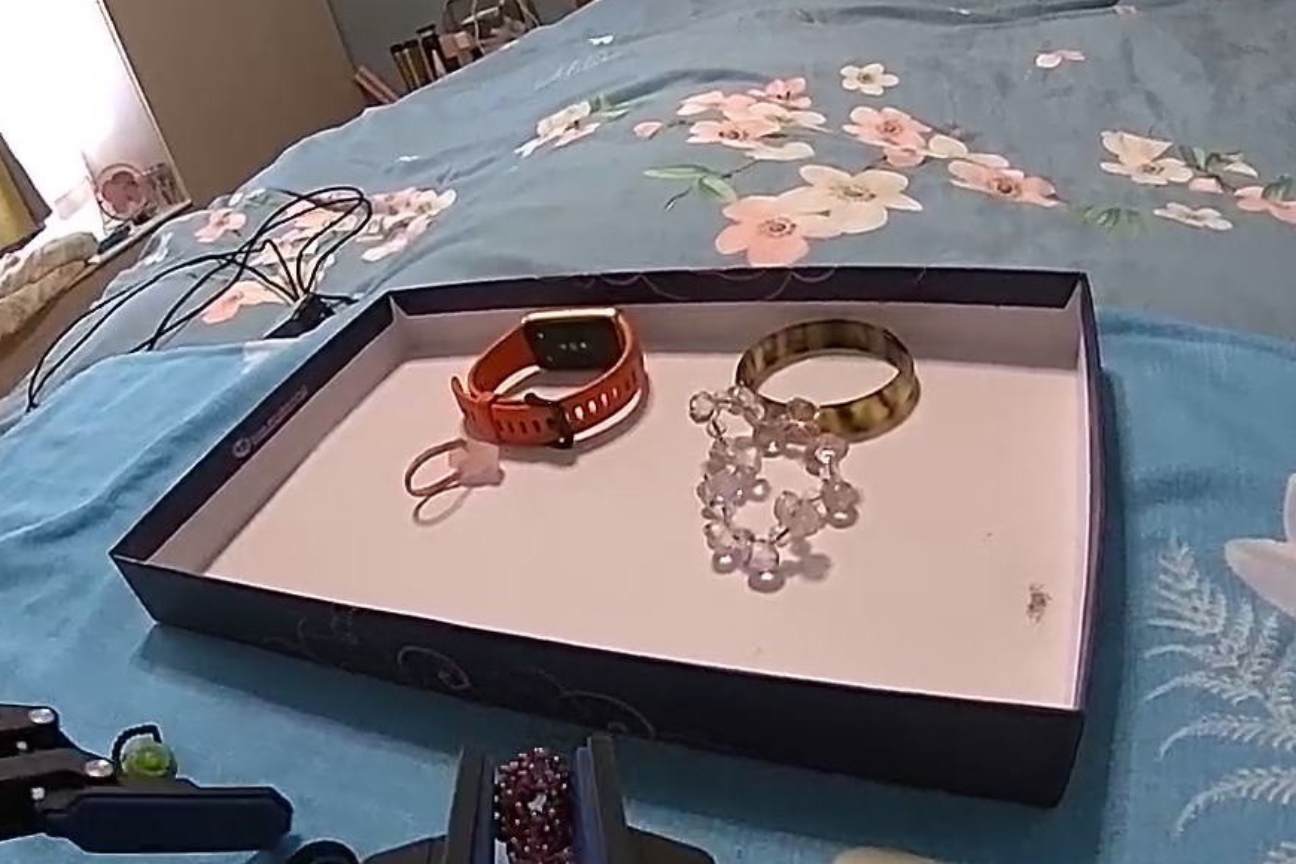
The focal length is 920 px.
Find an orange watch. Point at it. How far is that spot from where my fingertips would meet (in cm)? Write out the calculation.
Where the fingertips would meet: pixel (534, 804), depth ≈ 12.9 cm
Orange watch: pixel (575, 337), depth ≈ 34.3 cm
Ahead = object depth − fingertip depth = 34.3 − 12.9 = 21.4 cm
Right of the fingertips ≈ 1.8 cm
Down from the fingertips ≈ -11.8 cm
Total distance = √(ahead² + right² + down²) = √(21.4² + 1.8² + (-11.8)²) = 24.5 cm
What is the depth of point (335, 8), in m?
2.62
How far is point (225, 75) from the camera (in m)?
2.37
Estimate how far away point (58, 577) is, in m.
0.36
